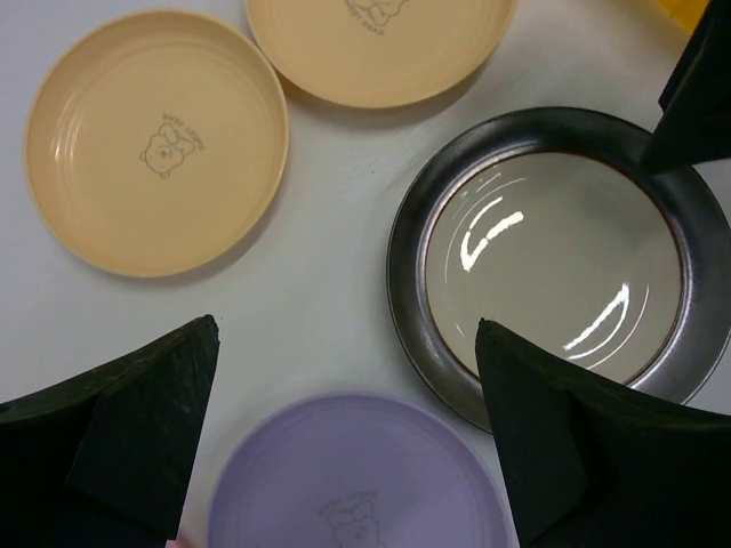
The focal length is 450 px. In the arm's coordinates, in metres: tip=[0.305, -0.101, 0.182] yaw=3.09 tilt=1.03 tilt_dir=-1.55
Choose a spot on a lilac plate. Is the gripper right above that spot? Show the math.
Lilac plate: pixel (344, 470)
Going straight down, the gripper lands at: (387, 337)
Offset right in the picture ≈ -0.030 m
Offset up in the picture ≈ -0.092 m
Picture right, in the arm's axes = (cos(yaw), sin(yaw)) = (cos(3.09), sin(3.09)) = (-0.999, 0.052)
Picture up, in the arm's axes = (-sin(yaw), cos(yaw)) = (-0.052, -0.999)
Move = offset right × picture right + offset up × picture up = -0.030 × (-0.999, 0.052) + (-0.092) × (-0.052, -0.999) = (0.035, 0.090) m
Target = tip + move = (0.305, -0.101) + (0.035, 0.090) = (0.340, -0.011) m
Distance to move = √(0.035² + 0.090²) = 0.097 m
Lined up (within 0.02 m)? 0.097 ≥ 0.02, so no
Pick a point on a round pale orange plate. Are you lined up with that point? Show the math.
Round pale orange plate: pixel (158, 134)
Going straight down, the gripper lands at: (387, 337)
Offset right in the picture ≈ -0.174 m
Offset up in the picture ≈ 0.155 m
Picture right, in the arm's axes = (cos(yaw), sin(yaw)) = (cos(3.09), sin(3.09)) = (-0.999, 0.052)
Picture up, in the arm's axes = (-sin(yaw), cos(yaw)) = (-0.052, -0.999)
Move = offset right × picture right + offset up × picture up = -0.174 × (-0.999, 0.052) + 0.155 × (-0.052, -0.999) = (0.166, -0.164) m
Target = tip + move = (0.305, -0.101) + (0.166, -0.164) = (0.471, -0.265) m
Distance to move = √(0.166² + (-0.164)²) = 0.233 m
Lined up (within 0.02 m)? 0.233 ≥ 0.02, so no
